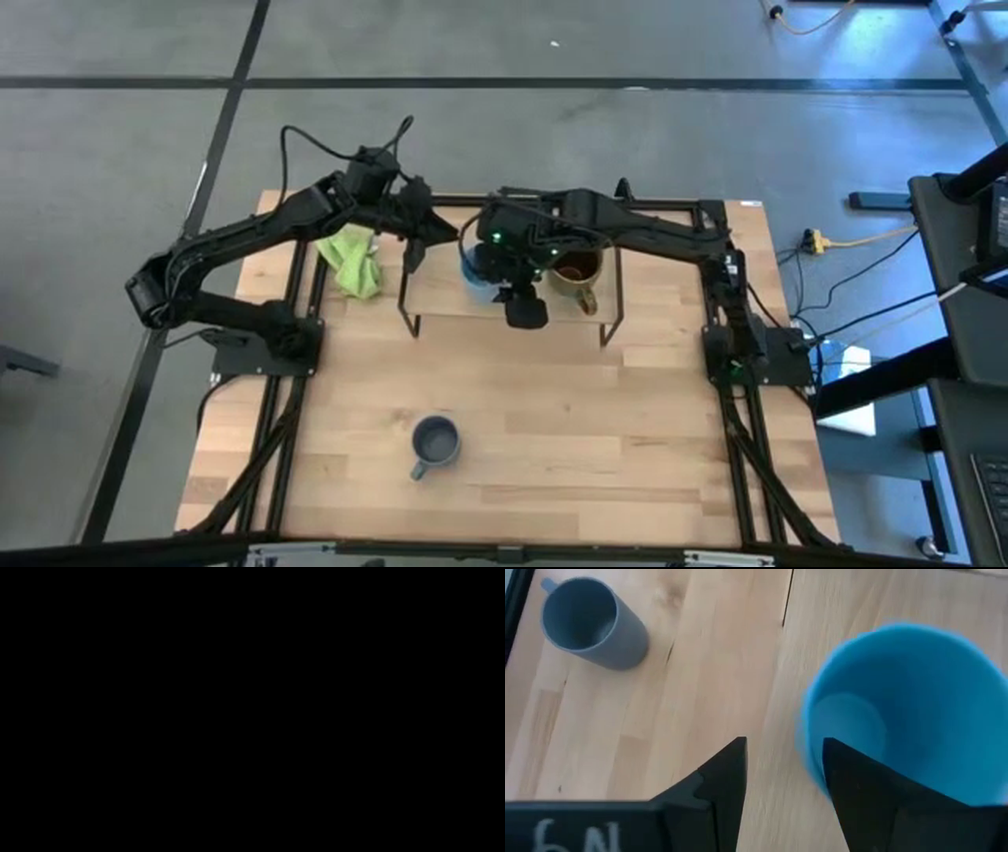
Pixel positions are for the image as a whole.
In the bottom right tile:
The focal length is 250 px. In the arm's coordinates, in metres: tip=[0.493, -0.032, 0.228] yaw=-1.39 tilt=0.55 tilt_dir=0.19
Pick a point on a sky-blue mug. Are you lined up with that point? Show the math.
Sky-blue mug: at (898, 711)
Spot straight below the gripper: (772, 755)
Error right in the image ≈ 0.084 m
Error up in the image ≈ 0.029 m
Image right, in the arm's axes = (cos(yaw), sin(yaw)) = (cos(-1.39), sin(-1.39)) = (0.180, -0.984)
Image up, in the arm's axes = (-sin(yaw), cos(yaw)) = (0.984, 0.180)
Move = error right × image right + error up × image up = 0.084 × (0.180, -0.984) + 0.029 × (0.984, 0.180) = (0.044, -0.077) m
Goal = tip + move = (0.493, -0.032) + (0.044, -0.077) = (0.537, -0.109) m
Length of the move = √(0.044² + (-0.077)²) = 0.089 m
Lined up (within 0.02 m)? 0.089 ≥ 0.02, so no
